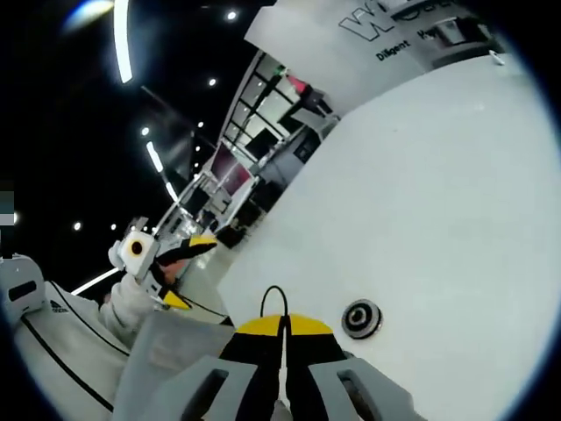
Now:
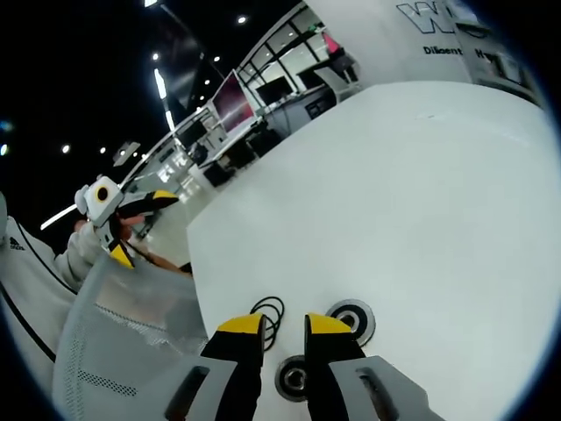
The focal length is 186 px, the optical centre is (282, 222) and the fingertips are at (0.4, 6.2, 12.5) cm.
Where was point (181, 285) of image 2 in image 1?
[226, 333]
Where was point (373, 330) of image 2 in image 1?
[379, 321]
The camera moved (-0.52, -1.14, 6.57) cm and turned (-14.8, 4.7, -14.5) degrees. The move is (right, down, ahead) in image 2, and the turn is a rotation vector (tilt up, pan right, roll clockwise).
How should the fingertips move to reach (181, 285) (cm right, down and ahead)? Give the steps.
In image 1: (226, 333)
Lens distortion: too large to triangulate
Depth by eye ≈ 29.6 cm
Right of the camera ≈ -19.1 cm
Down from the camera ≈ 11.7 cm
Offset = (right, down, depth) - fingertips = (-19.1, 11.7, 29.6) - (0.4, 6.2, 12.5) = (-19.5, 5.5, 17.1) cm
Between the fingers? no
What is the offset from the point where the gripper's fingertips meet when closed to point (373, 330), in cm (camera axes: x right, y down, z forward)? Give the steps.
In image 1: (379, 321)
Lens distortion: significant, but it mostly cancels in the depth
With the camera's turn undone = (379, 321) rotated by (14.8, -4.7, 14.5) degrees = (333, 280)
Shift in y = 280 - 330 = -50 px
Pixels from centre = 280 - 222 = 58 px
Depth = (focal length * move down - pixels from centre * move ahead) / shift = (186 * (-1.14) - 58 * 6.57) / (-50) = (-212.04 - 381.06) / (-50) = -593.1 / (-50) = 11.9 cm
Right of the camera ≈ 7.4 cm
Down from the camera ≈ 8.8 cm
Offset = (right, down, depth) - fingertips = (7.4, 8.8, 11.9) - (0.4, 6.2, 12.5) = (7.0, 2.6, -0.6) cm
Between the fingers? no
